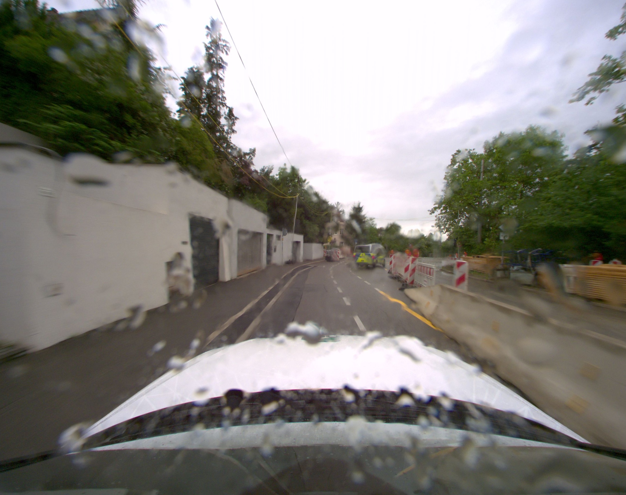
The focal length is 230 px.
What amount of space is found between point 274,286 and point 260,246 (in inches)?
245

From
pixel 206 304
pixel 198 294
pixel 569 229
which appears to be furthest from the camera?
pixel 569 229

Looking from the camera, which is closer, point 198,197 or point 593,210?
point 198,197

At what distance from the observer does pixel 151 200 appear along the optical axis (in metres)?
6.00

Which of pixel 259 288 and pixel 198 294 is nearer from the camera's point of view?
pixel 198 294

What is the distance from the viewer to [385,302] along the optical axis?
6.68 m

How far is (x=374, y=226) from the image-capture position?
74.9 m

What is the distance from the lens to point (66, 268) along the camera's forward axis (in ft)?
11.3

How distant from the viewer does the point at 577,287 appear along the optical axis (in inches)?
308

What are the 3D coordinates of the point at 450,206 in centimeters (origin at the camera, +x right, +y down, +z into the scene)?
(1511, -441, 2666)

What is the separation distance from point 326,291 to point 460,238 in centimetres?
2035

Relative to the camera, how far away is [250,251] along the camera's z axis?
42.1 ft

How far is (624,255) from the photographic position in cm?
859

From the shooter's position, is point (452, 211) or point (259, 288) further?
point (452, 211)

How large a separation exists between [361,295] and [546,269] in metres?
9.60

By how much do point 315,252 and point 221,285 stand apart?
68.3ft

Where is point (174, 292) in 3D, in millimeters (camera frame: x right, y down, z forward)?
(-3922, 1255, 6444)

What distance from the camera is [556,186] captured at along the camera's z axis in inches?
419

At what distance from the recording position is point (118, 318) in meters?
4.29

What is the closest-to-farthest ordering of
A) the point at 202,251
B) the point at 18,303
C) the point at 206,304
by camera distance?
the point at 18,303 < the point at 206,304 < the point at 202,251

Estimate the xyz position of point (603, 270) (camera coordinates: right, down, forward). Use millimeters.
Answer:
(8685, 742, 7102)

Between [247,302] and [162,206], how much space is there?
3257 mm

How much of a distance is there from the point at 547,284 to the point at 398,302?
7.00 meters
